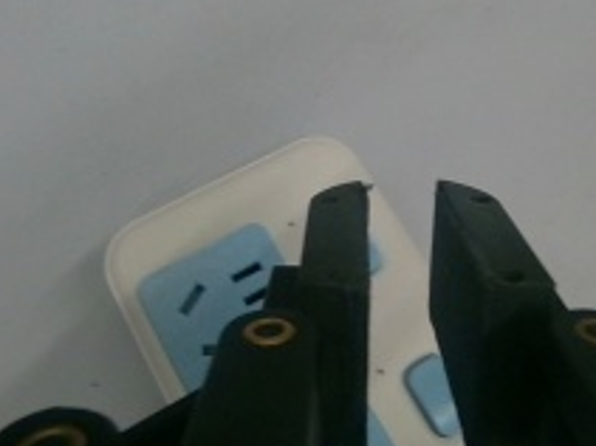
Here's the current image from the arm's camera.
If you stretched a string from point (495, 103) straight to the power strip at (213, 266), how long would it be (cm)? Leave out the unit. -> 11.4
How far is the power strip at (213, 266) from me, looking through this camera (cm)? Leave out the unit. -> 15.2
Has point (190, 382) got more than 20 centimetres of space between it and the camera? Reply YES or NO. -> NO.
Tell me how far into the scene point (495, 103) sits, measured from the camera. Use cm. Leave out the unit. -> 20.4
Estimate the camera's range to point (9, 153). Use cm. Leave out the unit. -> 19.0
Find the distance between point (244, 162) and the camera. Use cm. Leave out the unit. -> 19.3
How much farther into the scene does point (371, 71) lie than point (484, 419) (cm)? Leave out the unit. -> 12.6
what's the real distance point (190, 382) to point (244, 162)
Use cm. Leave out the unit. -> 7.5
